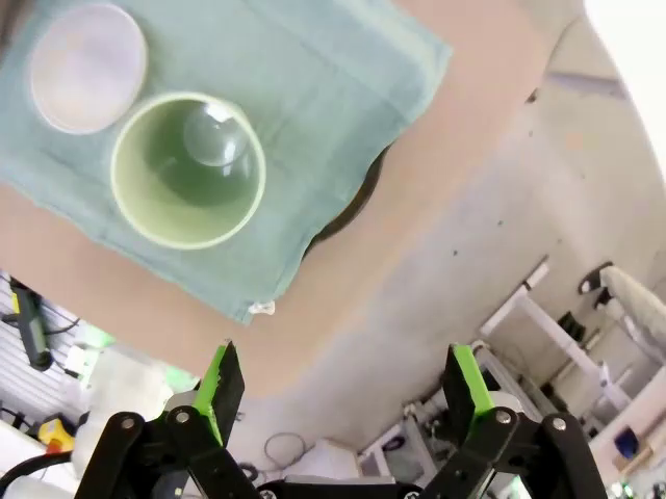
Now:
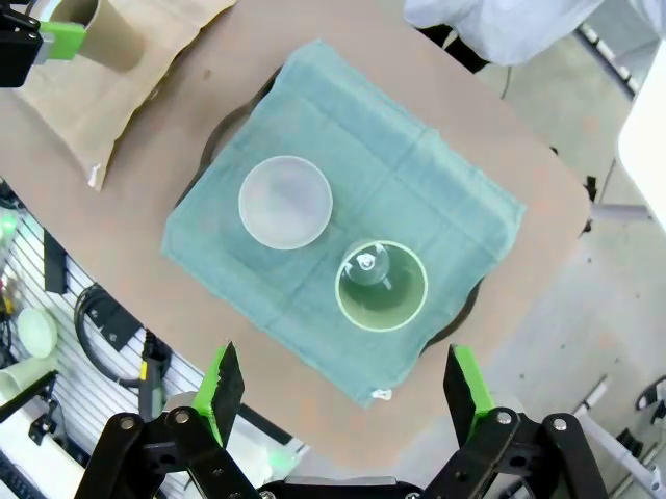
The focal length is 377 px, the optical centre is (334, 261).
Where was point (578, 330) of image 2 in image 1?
[517, 206]
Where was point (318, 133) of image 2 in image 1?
out of view
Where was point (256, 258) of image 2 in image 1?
[72, 149]
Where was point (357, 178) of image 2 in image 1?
[195, 16]
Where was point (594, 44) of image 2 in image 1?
out of view
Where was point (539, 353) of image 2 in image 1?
[474, 229]
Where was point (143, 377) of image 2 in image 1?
[17, 310]
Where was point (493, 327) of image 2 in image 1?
[409, 214]
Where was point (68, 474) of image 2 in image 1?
out of view
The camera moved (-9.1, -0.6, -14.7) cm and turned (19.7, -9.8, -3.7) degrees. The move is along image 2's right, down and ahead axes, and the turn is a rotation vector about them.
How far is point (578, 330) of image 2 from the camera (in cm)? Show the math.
Match in image 1: (517, 206)
Lens distortion: too large to triangulate
Estimated depth ≈ 146.5 cm
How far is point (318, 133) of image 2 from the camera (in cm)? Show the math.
Match in image 1: out of view, so can't triangulate
Estimated depth ≈ 48.2 cm
